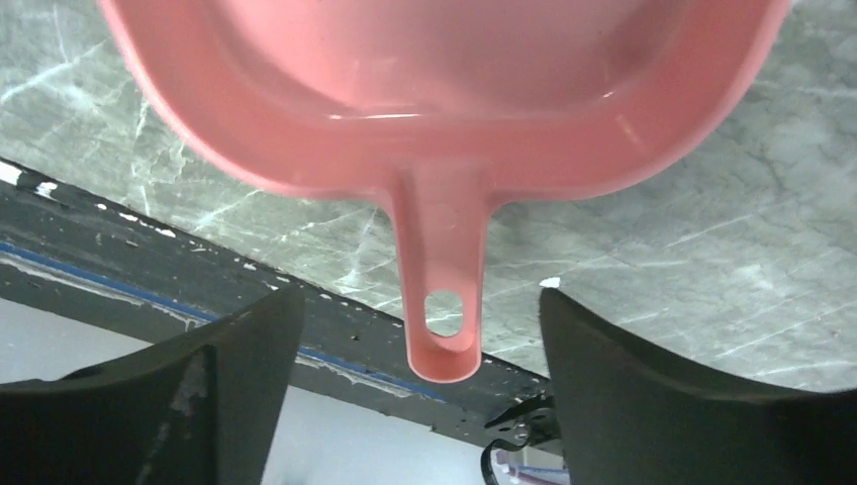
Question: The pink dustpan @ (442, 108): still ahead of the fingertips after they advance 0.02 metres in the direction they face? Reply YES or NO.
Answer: YES.

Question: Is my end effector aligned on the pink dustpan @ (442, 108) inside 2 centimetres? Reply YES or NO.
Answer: NO.

